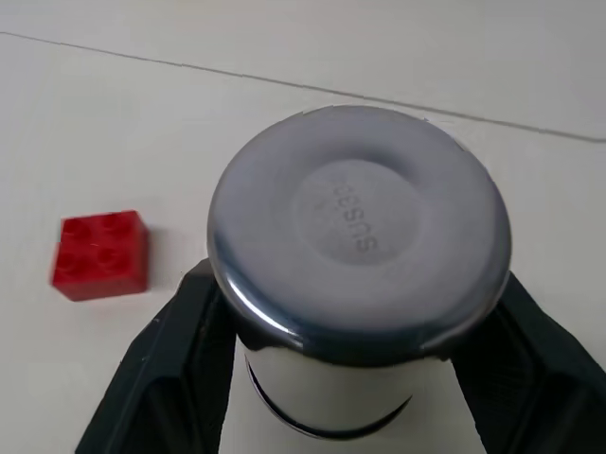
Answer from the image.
Question: Is the distance from the camera to the point at (249, 283) greater than the distance to the point at (161, 231)?
Answer: no

Question: From where this photo was taken, how far away is the point at (217, 212)?
Answer: 63 millimetres, roughly.

Question: cup visible?
Answer: yes

